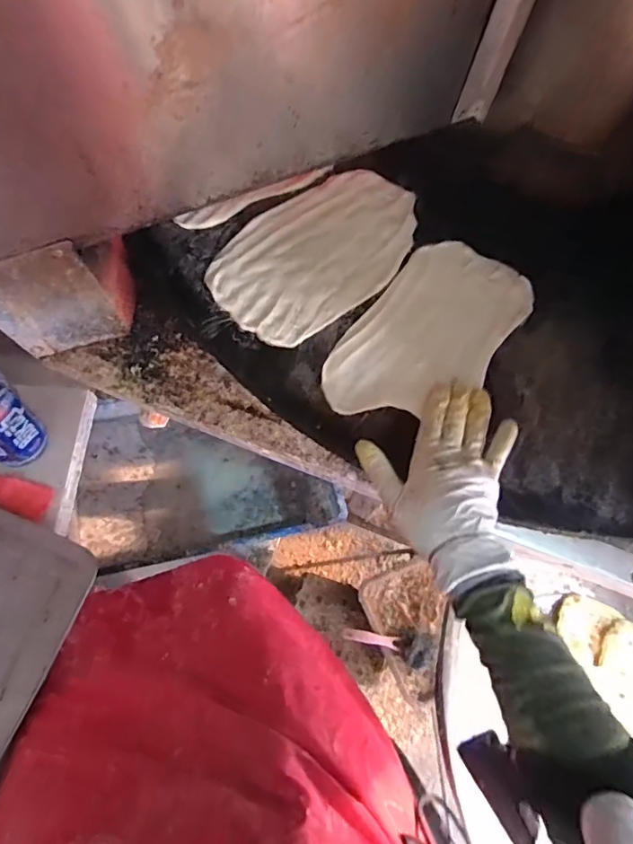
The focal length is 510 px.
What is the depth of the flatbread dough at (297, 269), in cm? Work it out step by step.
Endpoints: (228, 314), (411, 192)
Physical span ≈ 24.4 cm
Span in pixels = √((411 - 228)² + (314 - 192)²) = 220 px
Depth = focal length · physical span / span in pixels = 510 · 24.4 / 220 = 56.6 cm
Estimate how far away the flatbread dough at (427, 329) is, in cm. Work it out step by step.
Endpoints: (479, 254), (343, 415)
Physical span ≈ 22.0 cm
Span in pixels = √((479 - 343)² + (415 - 254)²) = 211 px
Depth = focal length · physical span / span in pixels = 510 · 22.0 / 211 = 53.2 cm
